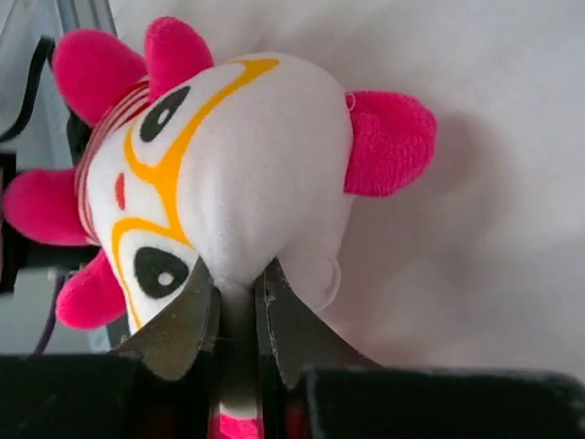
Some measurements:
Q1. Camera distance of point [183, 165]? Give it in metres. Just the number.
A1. 0.123

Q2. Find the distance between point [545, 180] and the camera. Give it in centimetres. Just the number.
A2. 14.1

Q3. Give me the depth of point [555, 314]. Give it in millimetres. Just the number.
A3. 141

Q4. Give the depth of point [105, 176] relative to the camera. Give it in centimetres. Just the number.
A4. 15.6

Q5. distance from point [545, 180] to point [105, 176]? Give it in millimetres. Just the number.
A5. 135

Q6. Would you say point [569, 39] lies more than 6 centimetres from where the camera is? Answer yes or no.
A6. Yes

